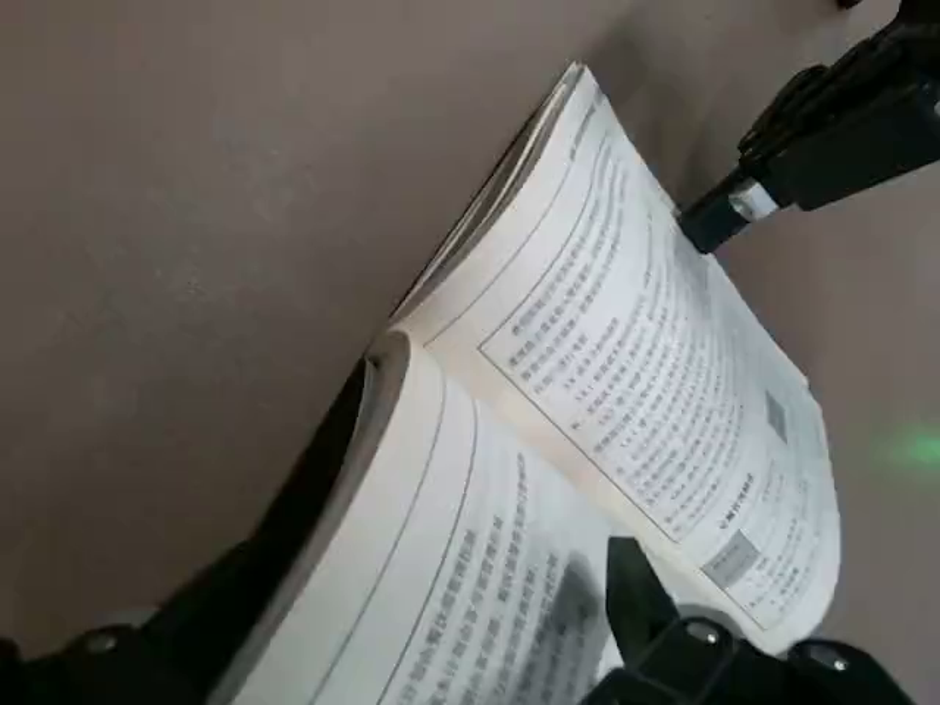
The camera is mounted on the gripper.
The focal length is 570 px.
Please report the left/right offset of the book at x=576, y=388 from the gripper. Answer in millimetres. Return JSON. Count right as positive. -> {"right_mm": 42}
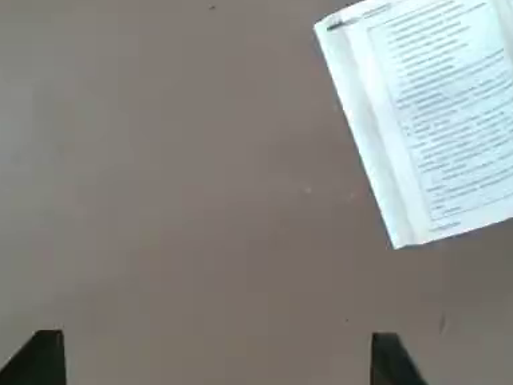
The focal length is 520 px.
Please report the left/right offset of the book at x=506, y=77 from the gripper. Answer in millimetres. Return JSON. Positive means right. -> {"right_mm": 239}
